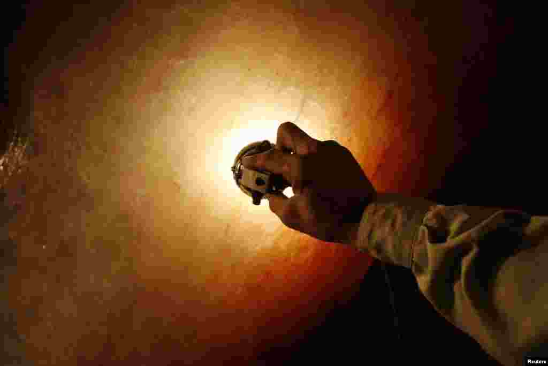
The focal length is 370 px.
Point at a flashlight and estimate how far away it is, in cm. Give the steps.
Location: (256, 177)
Edge pixels: (245, 146), (265, 194)
Size in pixels = √((265 - 245)² + (194 - 146)²) = 52 px
Actual size ≈ 6.0 cm
Distance from the camera = focal length · actual size / size in pixels = 370 · 6.0 / 52 = 42.7 cm
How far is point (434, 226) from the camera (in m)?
0.352
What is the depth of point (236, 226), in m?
0.527
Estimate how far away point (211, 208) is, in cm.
50.0
